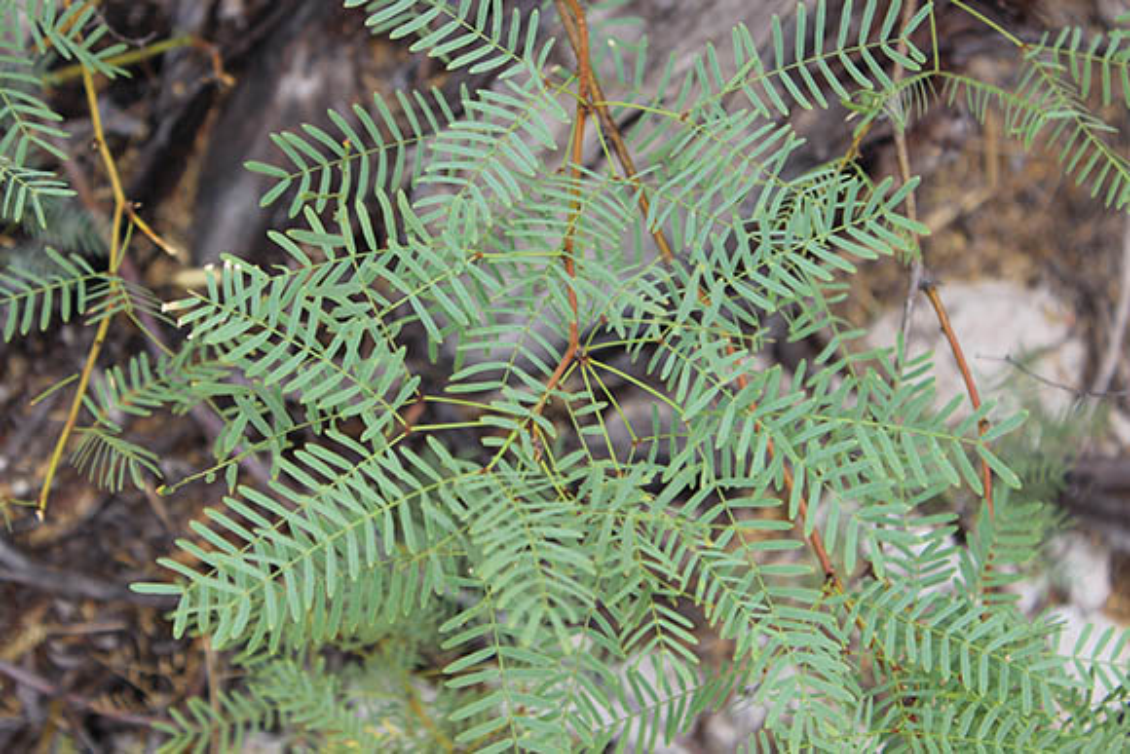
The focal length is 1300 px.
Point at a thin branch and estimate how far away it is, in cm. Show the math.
Location: (967, 382)
Endpoints: (932, 283), (992, 515)
Span in the image = √((992 − 932)² + (515 − 283)²) = 240 px
Actual span ≈ 6.8 cm
Distance from the camera = focal length × actual span / span in the image = 1300 × 6.8 / 240 = 36.8 cm
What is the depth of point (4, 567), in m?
0.459
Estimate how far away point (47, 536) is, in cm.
46.3
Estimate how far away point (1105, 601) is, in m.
0.510
